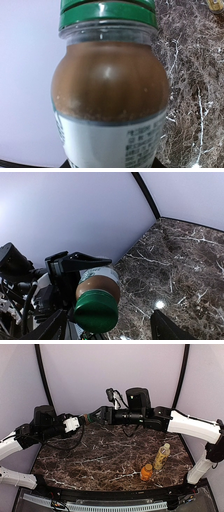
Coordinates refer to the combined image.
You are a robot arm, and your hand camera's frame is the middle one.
How far off is the green cap near (96, 312) from the hand's fingertips?
1.1 cm
